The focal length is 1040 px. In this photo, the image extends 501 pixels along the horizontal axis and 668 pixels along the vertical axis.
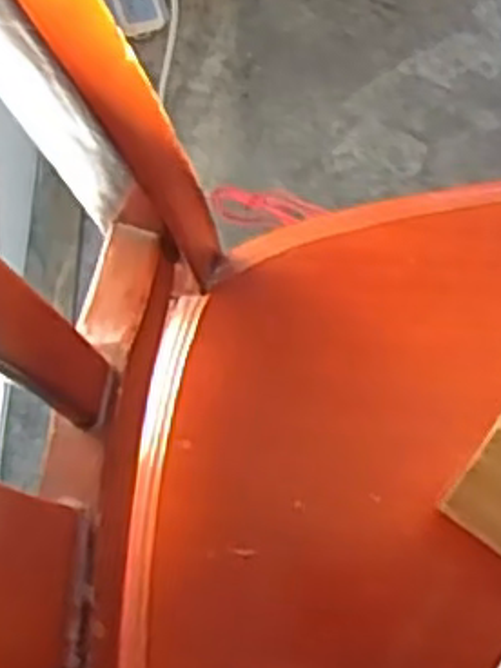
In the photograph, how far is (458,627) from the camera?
514 mm

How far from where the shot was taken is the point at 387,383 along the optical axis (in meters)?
0.53

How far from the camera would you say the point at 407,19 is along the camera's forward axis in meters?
1.07

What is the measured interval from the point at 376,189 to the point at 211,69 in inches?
8.48

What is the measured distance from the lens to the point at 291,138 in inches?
40.24

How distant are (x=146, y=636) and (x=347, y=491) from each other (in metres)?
0.11

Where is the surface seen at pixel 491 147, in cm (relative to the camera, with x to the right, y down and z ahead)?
(24.3, -18.7, 103.3)

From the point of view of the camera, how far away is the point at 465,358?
0.53 meters

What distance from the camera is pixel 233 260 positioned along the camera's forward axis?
56.5cm

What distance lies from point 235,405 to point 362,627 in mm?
117

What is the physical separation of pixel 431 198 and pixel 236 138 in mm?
499

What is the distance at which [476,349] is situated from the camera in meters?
0.54

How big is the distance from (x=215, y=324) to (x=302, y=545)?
11.5 cm

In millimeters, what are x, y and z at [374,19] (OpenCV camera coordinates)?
(130, -328, 1053)

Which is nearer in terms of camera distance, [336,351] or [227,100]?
[336,351]

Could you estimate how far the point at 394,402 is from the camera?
0.53 metres

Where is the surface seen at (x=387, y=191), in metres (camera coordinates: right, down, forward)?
(0.136, -0.141, 1.021)

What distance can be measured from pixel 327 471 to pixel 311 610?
2.46 inches

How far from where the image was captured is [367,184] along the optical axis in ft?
3.35
